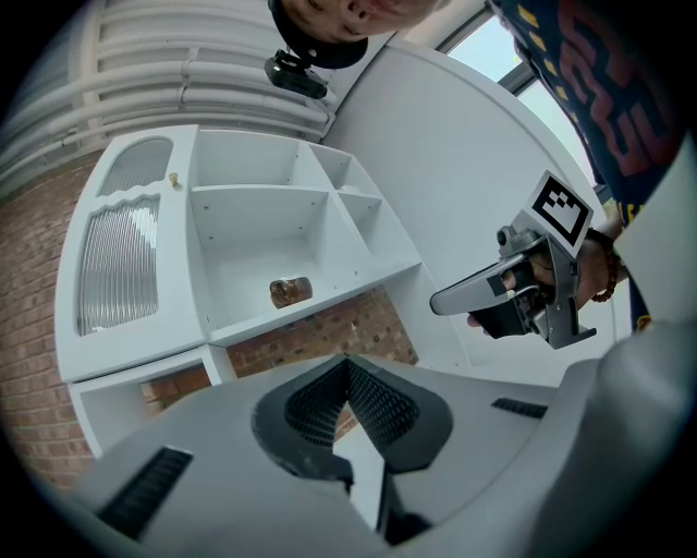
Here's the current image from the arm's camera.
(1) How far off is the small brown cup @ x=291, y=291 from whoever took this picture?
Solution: 0.348m or so.
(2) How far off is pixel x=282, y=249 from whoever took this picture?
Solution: 0.589m or so.
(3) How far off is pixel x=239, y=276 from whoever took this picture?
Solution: 0.464m or so.
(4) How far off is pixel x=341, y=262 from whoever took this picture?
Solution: 0.530m or so.
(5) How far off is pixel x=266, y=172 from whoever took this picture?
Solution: 0.613m or so.
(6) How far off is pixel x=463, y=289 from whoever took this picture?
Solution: 0.141m or so.
